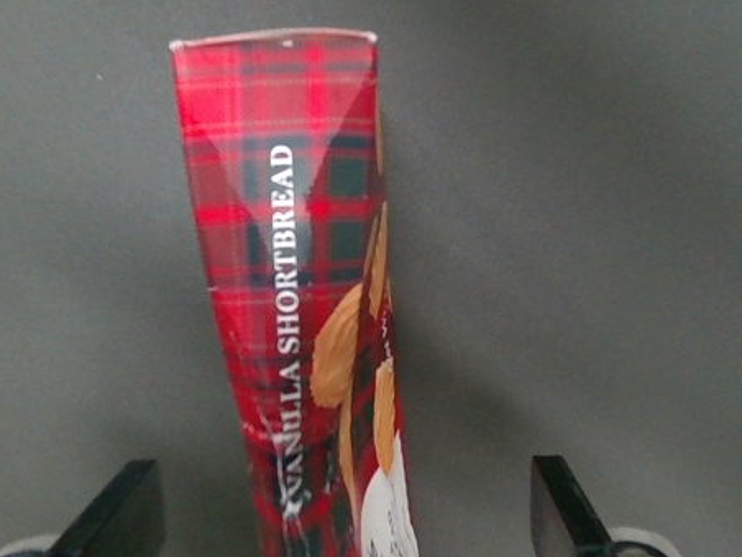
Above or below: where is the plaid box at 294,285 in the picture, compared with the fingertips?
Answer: The plaid box at 294,285 appears above the fingertips in the picture.
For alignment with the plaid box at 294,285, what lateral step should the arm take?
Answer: 0.005 metres left, approximately.
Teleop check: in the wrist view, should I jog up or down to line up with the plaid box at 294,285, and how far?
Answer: Looks like 0.055 metres up.
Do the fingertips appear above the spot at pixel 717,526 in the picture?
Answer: Yes.
